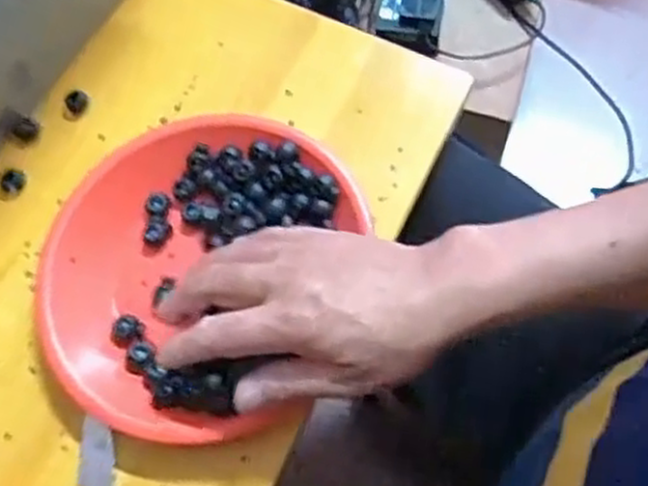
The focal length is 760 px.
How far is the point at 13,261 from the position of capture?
0.521 metres

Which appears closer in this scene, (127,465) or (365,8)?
(127,465)

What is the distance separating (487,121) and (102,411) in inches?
20.56

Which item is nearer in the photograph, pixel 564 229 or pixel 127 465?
pixel 564 229

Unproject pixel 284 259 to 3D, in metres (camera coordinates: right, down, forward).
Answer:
(-0.019, 0.007, 0.420)

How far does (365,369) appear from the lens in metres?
0.396

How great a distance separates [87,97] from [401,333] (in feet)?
0.963

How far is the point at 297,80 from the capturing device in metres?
0.538

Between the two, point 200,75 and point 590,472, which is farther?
point 200,75

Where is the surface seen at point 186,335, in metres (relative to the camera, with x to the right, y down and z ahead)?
(-0.068, 0.046, 0.423)

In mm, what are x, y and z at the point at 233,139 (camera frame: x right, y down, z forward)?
(-57, -69, 505)

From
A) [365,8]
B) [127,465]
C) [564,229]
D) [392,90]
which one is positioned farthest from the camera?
[365,8]

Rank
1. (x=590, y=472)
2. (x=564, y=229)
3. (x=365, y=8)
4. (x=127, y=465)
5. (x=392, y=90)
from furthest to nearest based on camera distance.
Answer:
1. (x=365, y=8)
2. (x=392, y=90)
3. (x=127, y=465)
4. (x=564, y=229)
5. (x=590, y=472)

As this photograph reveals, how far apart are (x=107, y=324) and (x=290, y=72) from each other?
203 millimetres

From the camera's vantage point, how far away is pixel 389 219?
50.0 centimetres

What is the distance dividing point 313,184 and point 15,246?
193 mm

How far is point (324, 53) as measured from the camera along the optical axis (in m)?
0.542

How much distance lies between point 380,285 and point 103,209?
20.2cm

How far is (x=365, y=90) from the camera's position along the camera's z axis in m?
0.527

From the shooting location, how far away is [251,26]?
557 millimetres

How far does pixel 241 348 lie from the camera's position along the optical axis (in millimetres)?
408

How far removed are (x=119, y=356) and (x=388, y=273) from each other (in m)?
0.181

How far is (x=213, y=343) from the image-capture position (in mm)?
410
